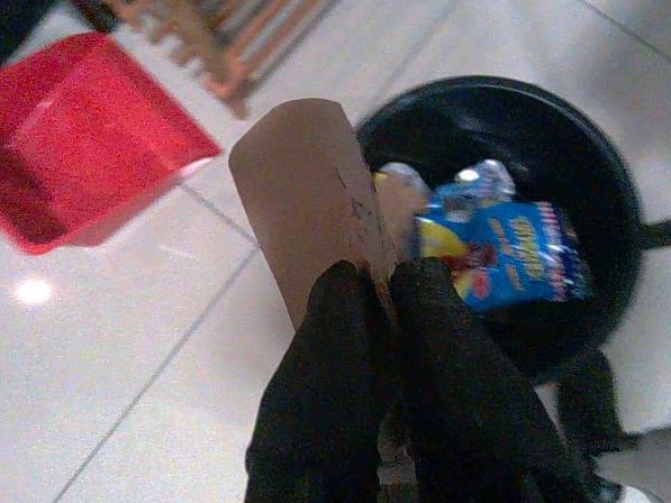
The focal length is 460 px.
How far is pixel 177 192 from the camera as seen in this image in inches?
24.20

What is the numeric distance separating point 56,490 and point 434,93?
0.651 m

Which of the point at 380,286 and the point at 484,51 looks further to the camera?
the point at 484,51

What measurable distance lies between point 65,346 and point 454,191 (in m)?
0.532

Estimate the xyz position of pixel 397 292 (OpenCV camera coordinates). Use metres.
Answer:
(0.011, 0.008, 0.083)

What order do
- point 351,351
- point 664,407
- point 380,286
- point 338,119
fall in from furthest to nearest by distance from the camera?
1. point 664,407
2. point 338,119
3. point 380,286
4. point 351,351

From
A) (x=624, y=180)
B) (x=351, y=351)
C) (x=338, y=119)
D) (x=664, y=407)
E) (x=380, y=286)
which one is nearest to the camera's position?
(x=351, y=351)

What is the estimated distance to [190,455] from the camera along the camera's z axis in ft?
1.882

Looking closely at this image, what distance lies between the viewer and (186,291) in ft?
1.977

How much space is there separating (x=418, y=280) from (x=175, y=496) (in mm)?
616

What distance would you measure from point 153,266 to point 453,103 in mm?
433

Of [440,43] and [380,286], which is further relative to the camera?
[440,43]

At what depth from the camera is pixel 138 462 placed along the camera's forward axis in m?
0.576

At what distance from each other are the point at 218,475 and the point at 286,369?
58.6 centimetres

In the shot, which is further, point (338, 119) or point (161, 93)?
point (161, 93)

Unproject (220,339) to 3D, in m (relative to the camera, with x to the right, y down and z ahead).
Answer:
(-0.149, 0.116, 0.592)

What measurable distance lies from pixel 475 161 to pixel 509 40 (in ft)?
0.765

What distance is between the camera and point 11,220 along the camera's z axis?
541 mm

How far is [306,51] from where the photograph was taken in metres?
0.614

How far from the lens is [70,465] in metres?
0.579

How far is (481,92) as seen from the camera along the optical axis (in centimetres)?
38.9

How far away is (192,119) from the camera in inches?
24.26

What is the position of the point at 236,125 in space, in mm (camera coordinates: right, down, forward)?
(-133, -171, 613)
